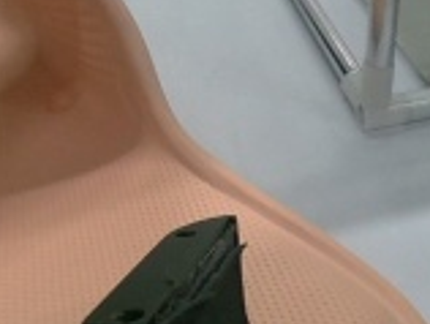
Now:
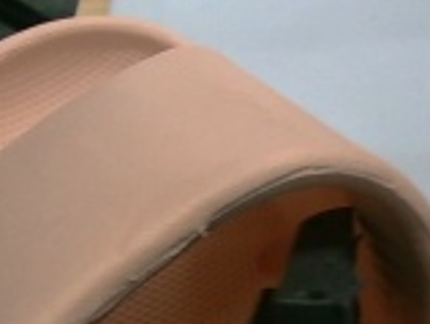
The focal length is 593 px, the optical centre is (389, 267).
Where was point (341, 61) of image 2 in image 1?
hidden
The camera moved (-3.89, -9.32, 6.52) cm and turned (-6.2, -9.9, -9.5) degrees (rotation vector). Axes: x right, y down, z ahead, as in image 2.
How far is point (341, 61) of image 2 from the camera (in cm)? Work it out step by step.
Match in image 1: hidden, so can't triangulate
Depth by eye ~ 20.8 cm
